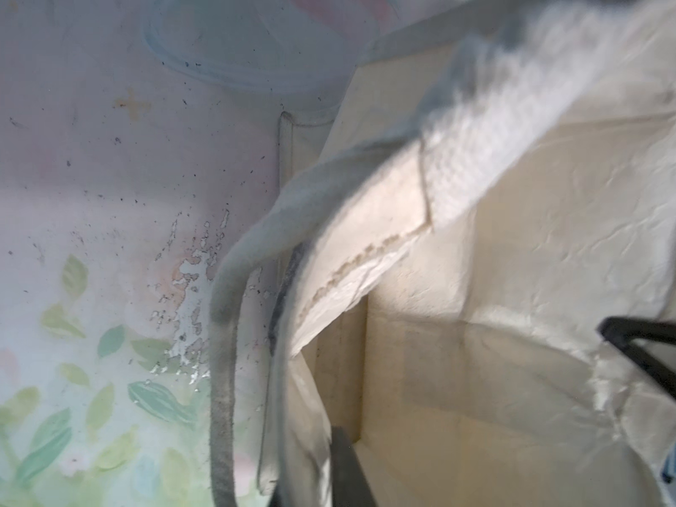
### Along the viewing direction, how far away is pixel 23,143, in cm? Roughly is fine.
Approx. 19 cm

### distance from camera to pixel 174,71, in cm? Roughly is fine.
Approx. 24 cm

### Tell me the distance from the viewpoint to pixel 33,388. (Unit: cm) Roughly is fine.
Approx. 19 cm

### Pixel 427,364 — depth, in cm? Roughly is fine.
Approx. 28 cm

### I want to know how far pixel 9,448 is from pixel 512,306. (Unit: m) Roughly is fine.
Approx. 0.41 m

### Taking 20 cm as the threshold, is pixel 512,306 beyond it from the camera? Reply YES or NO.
YES

